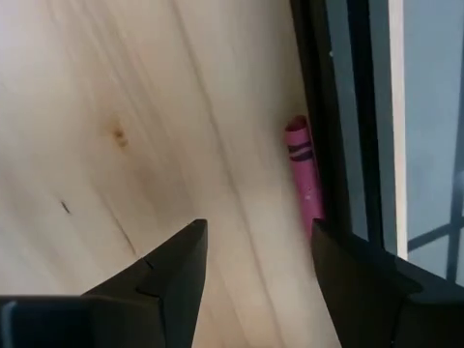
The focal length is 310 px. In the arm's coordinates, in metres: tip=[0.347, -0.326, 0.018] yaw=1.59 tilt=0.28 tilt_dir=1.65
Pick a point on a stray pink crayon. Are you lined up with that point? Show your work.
Stray pink crayon: at (298, 139)
Going straight down, the gripper lands at: (249, 212)
Error right in the image: about 0.012 m
Error up in the image: about 0.031 m
Image right, in the arm's axes = (cos(yaw), sin(yaw)) = (cos(1.59), sin(1.59)) = (-0.019, 1.000)
Image up, in the arm's axes = (-sin(yaw), cos(yaw)) = (-1.000, -0.019)
Move = error right * image right + error up * image up = 0.012 * (-0.019, 1.000) + 0.031 * (-1.000, -0.019) = (-0.031, 0.011) m
Target = tip + move = (0.347, -0.326) + (-0.031, 0.011) = (0.316, -0.315) m
Length of the move = sqrt((-0.031)^2 + 0.011^2) = 0.033 m
Lined up (within 0.02 m)? 0.033 >= 0.02, so no
